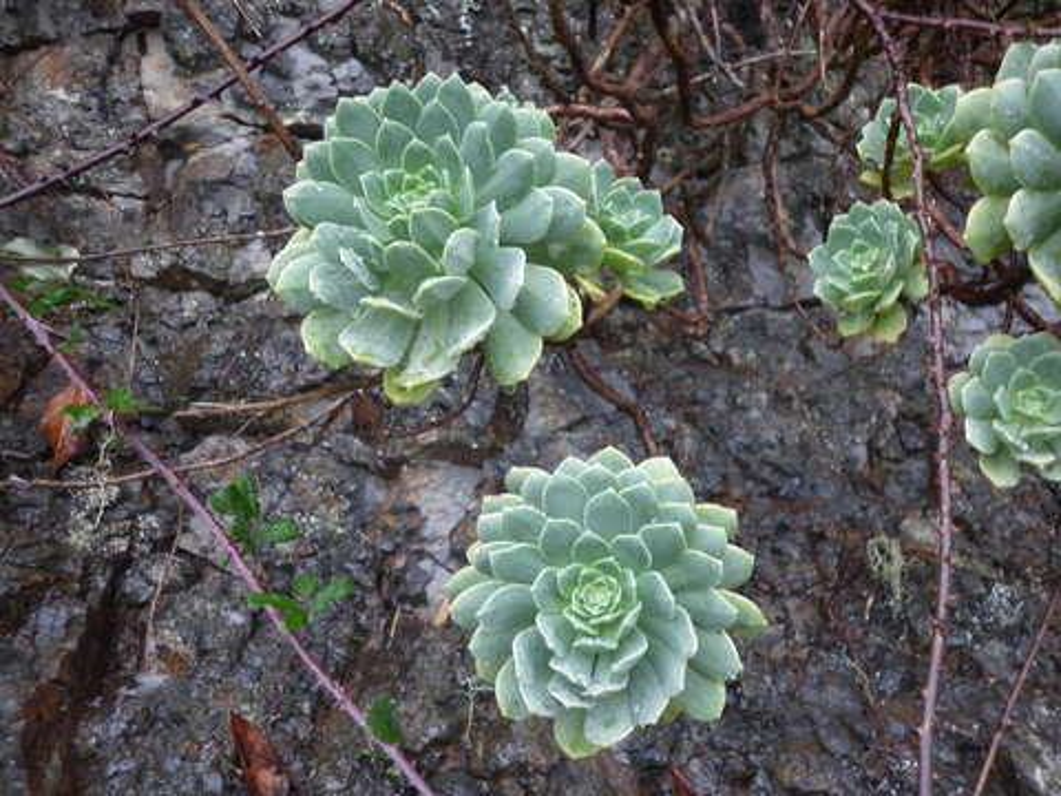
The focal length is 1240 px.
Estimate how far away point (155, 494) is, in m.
0.657
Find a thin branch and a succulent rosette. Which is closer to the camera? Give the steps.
Thin branch: pixel (615, 399), depth ≈ 67.4 cm
Succulent rosette: pixel (432, 235), depth ≈ 49.2 cm
Comparison: 49.2 < 67.4
Answer: succulent rosette
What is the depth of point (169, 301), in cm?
71.5
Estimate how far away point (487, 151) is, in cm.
49.9
